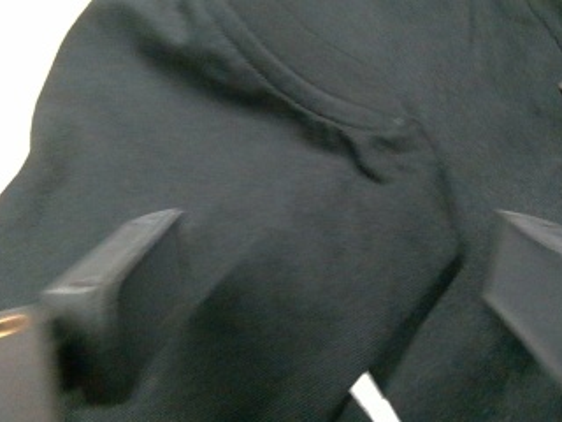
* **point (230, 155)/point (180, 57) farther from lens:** Point (180, 57).
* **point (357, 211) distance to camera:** 12.0 cm.
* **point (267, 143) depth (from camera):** 13.8 cm.
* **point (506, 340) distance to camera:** 8.5 cm.
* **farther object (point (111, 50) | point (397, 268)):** Point (111, 50).
